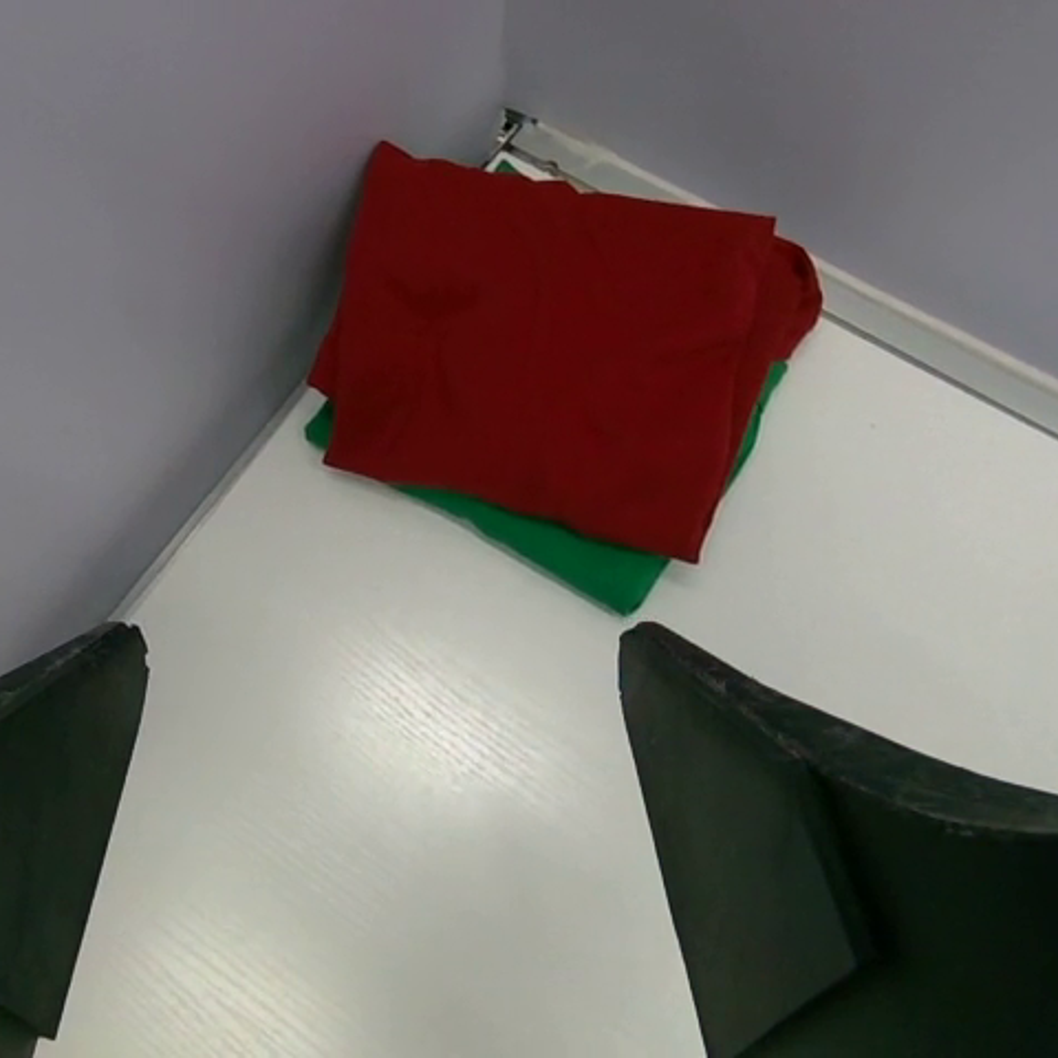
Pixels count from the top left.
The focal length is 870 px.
(1) Compared with the dark red t-shirt at (549, 342), is the folded green t-shirt at (587, 563) down or up in the picture?
Solution: down
(2) if the fingers only open to 490 millimetres, is the dark red t-shirt at (549, 342) too wide for them?
Solution: nope
